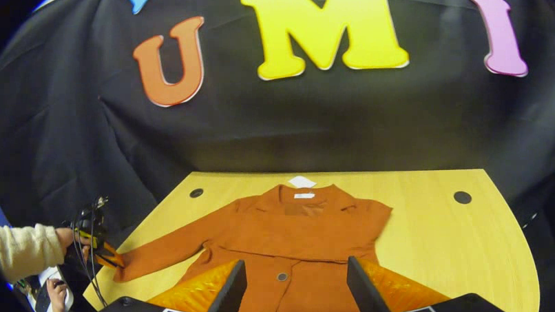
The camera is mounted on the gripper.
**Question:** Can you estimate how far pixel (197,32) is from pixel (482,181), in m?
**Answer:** 1.013 m

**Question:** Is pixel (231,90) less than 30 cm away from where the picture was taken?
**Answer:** no

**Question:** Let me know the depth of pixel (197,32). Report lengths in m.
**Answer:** 0.523 m

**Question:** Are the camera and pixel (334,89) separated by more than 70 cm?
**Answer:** no

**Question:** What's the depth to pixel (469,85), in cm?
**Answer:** 37.7 cm

